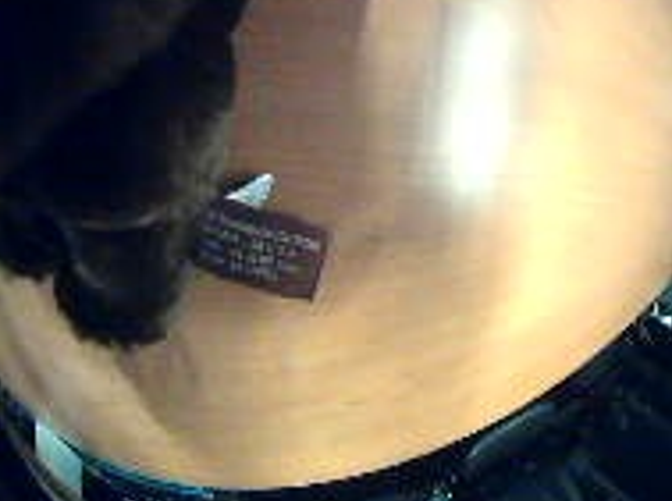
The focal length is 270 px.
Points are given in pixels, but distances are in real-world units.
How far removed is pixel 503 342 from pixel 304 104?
19.8 centimetres

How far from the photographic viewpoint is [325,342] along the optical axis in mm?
137

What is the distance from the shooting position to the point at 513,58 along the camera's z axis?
85 millimetres

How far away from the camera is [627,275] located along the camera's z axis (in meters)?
0.194

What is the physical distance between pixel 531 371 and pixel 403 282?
19.8cm

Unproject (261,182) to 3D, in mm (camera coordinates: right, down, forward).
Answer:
(-27, -22, 94)

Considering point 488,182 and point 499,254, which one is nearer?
point 488,182

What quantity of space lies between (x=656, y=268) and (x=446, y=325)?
432 millimetres

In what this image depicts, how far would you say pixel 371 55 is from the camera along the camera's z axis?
0.270 feet

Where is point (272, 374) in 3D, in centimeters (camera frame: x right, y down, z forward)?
(-3.6, 6.5, 14.1)

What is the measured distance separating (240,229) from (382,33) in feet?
0.278

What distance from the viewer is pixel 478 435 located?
2.849 feet

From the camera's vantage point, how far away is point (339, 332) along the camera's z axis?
0.135 m

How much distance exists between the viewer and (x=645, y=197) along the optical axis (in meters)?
0.147

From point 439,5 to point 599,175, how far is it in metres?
0.165

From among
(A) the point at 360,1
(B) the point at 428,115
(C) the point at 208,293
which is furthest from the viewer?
(C) the point at 208,293

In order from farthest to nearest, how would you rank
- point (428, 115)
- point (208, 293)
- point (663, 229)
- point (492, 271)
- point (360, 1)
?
point (663, 229) > point (492, 271) > point (208, 293) > point (428, 115) > point (360, 1)

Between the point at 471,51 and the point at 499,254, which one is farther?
the point at 499,254

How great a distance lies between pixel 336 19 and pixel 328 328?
0.132 metres

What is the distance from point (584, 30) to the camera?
0.075 m

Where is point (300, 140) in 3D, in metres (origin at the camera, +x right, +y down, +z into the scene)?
(-0.014, -0.039, 0.094)

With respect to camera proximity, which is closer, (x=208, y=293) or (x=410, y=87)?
(x=410, y=87)

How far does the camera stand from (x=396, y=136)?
0.098m
